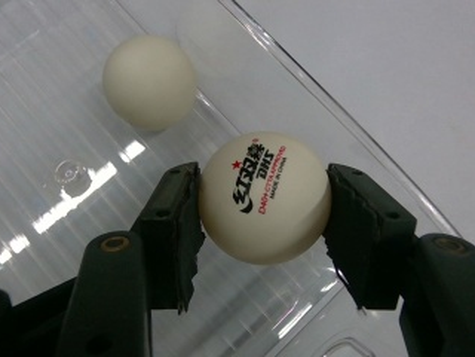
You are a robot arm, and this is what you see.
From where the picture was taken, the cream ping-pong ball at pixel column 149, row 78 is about 0.12 m away.
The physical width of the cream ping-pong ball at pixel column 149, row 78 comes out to 0.04 m.
